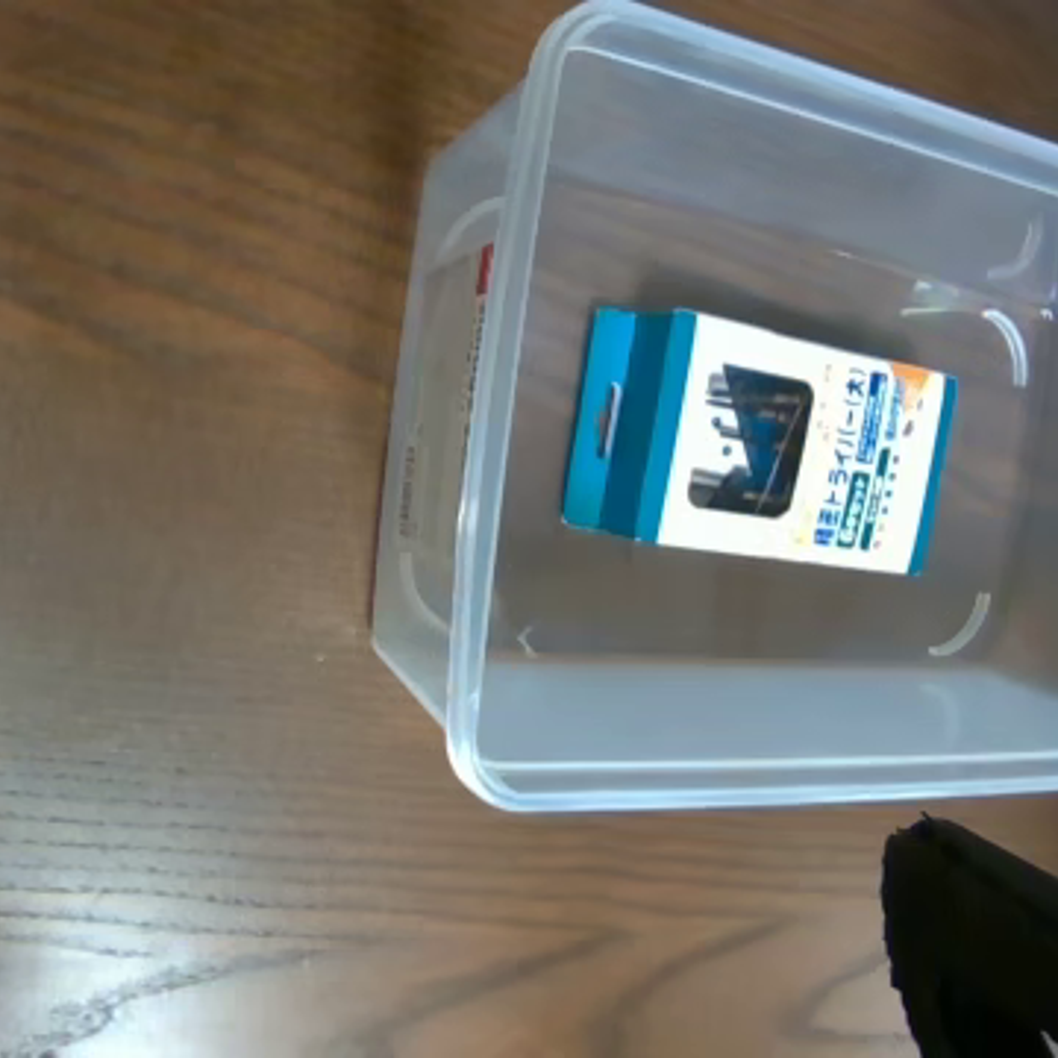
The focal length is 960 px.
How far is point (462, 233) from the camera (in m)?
0.285
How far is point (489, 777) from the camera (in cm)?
22.3
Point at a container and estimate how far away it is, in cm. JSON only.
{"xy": [695, 174], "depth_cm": 29.7}
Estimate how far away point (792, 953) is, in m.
0.397
